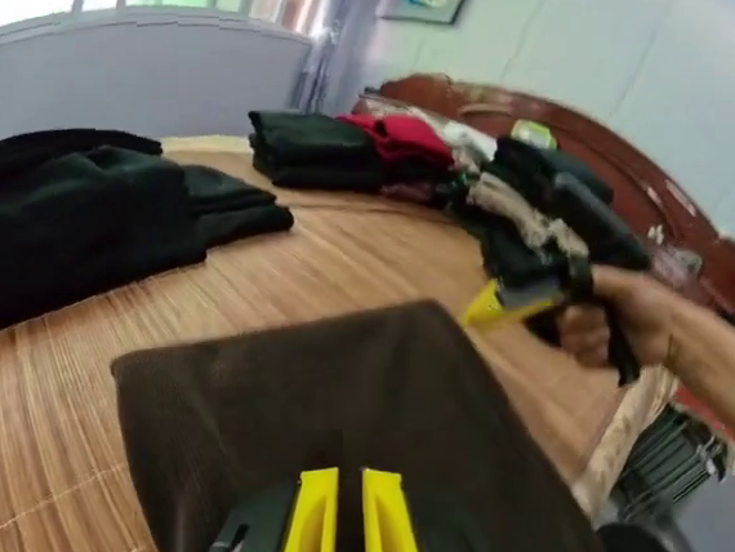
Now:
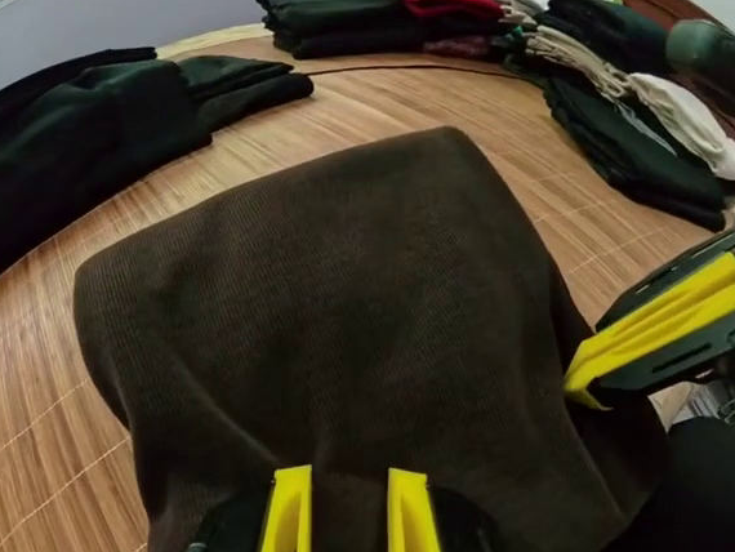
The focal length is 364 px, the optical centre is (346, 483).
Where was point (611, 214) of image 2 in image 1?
[533, 360]
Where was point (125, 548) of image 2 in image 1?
out of view
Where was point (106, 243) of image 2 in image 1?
[102, 340]
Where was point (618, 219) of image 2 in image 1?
[539, 364]
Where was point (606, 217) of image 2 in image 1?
[530, 363]
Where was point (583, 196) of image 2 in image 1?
[511, 345]
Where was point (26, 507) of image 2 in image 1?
out of view
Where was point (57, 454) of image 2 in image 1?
out of view
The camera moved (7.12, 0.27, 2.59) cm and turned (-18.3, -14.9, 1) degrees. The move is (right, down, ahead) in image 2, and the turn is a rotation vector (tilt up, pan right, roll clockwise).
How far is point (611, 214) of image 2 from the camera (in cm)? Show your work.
Same point in image 1: (533, 360)
Lens distortion: too large to triangulate
Estimated depth ≈ 33.6 cm
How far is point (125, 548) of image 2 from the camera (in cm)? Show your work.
Same point in image 1: out of view, so can't triangulate
Estimated depth ≈ 20.5 cm
